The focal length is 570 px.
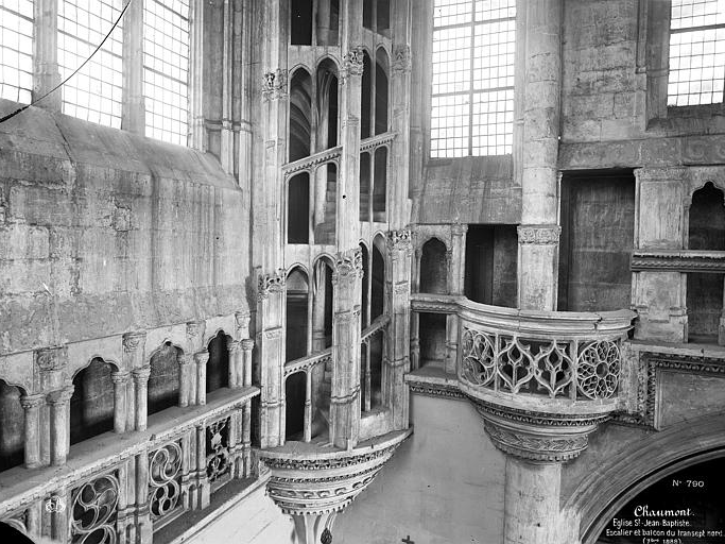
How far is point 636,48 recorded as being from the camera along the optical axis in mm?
9031

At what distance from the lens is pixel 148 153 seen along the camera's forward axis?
674 cm

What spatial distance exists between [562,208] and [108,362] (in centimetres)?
775

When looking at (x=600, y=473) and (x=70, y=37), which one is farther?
(x=600, y=473)

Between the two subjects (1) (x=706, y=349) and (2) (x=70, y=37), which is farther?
(1) (x=706, y=349)

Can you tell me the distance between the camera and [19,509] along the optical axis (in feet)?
15.8

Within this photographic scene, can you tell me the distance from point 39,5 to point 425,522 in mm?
9400

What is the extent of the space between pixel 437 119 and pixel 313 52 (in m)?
3.24

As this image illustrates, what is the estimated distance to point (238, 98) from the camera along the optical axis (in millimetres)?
7984

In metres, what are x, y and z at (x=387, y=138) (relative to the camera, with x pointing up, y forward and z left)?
(2.20, 9.45, -0.42)

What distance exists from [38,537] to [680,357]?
8273mm

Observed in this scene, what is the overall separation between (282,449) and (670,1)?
9062 mm

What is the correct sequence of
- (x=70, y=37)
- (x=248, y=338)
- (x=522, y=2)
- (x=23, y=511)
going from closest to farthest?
(x=23, y=511) < (x=70, y=37) < (x=248, y=338) < (x=522, y=2)

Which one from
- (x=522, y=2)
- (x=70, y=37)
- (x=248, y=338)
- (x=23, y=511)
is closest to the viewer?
(x=23, y=511)

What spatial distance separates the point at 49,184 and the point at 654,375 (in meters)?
8.34

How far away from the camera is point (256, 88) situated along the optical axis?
8.03 m

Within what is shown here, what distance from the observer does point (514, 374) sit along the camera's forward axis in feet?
27.6

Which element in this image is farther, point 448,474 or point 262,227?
point 448,474

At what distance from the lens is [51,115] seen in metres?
5.65

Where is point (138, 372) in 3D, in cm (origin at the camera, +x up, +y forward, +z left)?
(-108, 615, 241)

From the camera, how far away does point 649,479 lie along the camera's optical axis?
913cm

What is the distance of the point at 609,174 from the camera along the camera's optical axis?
9789 mm

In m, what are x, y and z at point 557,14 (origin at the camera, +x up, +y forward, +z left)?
(4.08, 9.06, -3.09)
